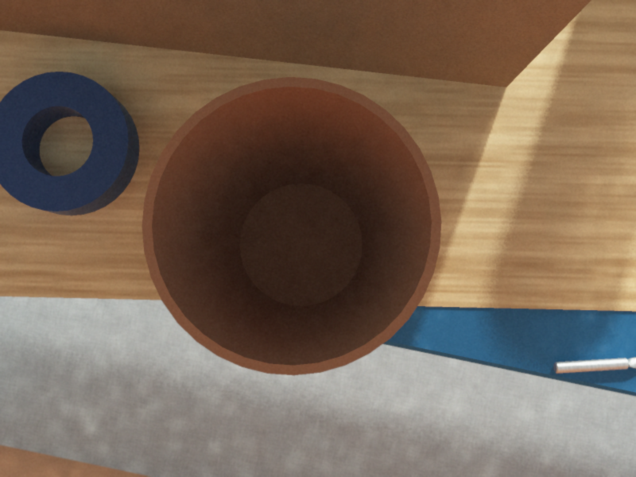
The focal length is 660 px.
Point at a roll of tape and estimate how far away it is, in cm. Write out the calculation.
Location: (30, 126)
Edges: (69, 72), (69, 215)
Span in pixels = 215 − 72 = 143 px
True span ≈ 6.5 cm
Distance = focal length × true span ÷ span in pixels = 660 × 6.5 ÷ 143 = 30.0 cm
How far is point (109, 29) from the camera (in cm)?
30.4
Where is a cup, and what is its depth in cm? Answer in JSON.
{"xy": [291, 226], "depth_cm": 31.2}
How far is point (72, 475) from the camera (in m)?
0.943
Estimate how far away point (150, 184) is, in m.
0.202
